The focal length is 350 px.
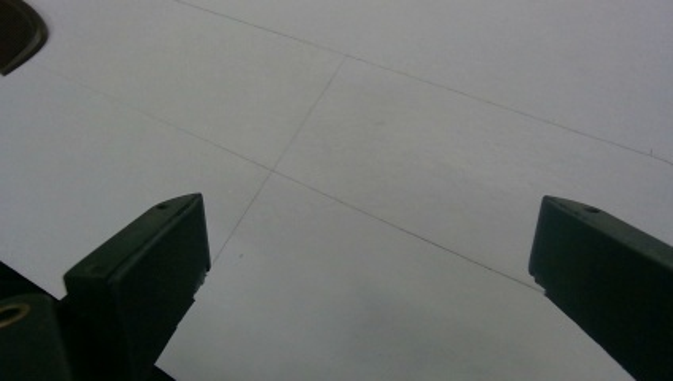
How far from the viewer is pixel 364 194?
184 mm

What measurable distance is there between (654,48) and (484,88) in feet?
0.35

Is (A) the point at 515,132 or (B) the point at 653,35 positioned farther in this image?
(B) the point at 653,35

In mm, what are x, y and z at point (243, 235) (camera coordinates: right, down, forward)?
(-48, 24, 180)

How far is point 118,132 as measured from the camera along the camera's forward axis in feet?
0.70

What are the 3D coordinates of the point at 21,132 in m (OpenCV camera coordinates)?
(-0.200, -0.037, 0.218)

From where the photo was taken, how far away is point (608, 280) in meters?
0.07

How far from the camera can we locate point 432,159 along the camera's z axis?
19.0 centimetres

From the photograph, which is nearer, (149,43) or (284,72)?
(284,72)

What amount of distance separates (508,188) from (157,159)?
0.20 m

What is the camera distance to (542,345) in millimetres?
150

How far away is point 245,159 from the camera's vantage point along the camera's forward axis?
0.20 metres

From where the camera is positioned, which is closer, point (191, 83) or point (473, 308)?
point (473, 308)

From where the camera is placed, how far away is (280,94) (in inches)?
8.49

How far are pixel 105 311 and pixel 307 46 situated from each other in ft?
0.69

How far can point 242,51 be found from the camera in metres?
0.23

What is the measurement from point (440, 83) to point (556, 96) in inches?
2.63
